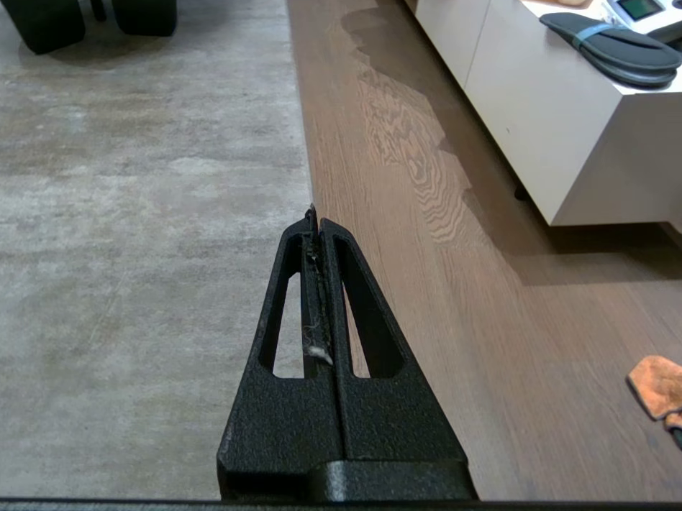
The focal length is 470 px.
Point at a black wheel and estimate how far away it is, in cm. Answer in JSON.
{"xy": [142, 17], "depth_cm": 179.2}
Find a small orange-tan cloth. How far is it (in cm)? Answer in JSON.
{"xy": [680, 398], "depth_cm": 76.8}
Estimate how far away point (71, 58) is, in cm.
170.3
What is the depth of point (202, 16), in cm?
195.1
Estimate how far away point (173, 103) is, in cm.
148.3
